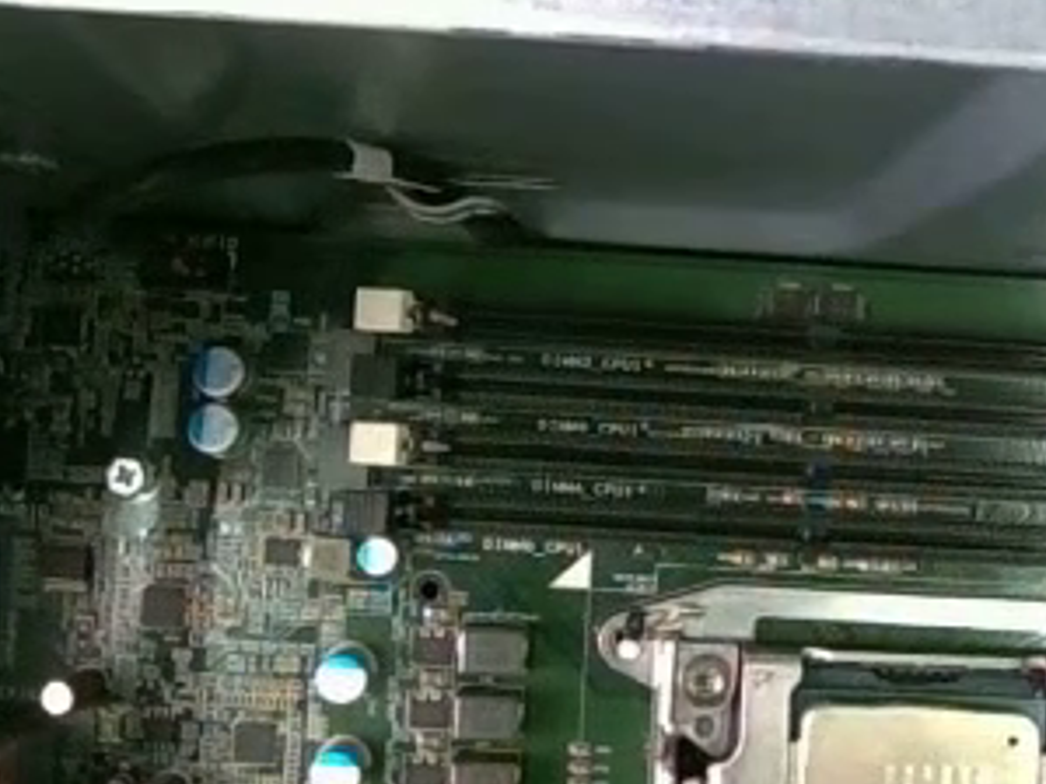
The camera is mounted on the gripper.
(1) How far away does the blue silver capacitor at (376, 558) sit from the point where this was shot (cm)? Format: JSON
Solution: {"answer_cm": 21.6}
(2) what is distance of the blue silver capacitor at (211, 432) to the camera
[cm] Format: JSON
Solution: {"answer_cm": 21.6}
